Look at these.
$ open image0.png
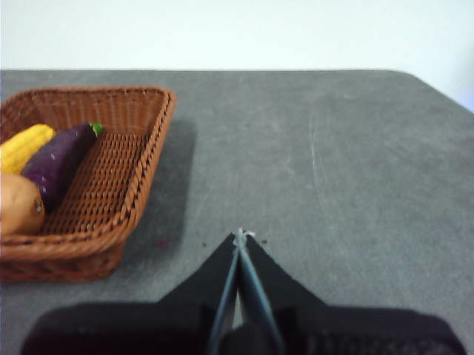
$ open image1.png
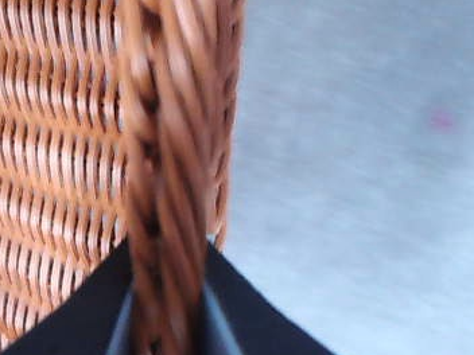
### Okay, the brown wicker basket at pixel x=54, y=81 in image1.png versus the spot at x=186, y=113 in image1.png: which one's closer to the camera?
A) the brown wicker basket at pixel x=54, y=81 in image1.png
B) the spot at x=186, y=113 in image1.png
B

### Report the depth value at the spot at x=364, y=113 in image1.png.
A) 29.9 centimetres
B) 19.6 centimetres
A

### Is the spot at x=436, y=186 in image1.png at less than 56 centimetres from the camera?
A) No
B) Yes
B

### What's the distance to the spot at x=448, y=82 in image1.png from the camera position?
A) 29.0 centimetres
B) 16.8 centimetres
A

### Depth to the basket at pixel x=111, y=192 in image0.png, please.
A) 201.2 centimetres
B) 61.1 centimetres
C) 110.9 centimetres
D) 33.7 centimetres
D

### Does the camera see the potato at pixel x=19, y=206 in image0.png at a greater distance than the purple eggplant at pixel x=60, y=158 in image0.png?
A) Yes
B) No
B

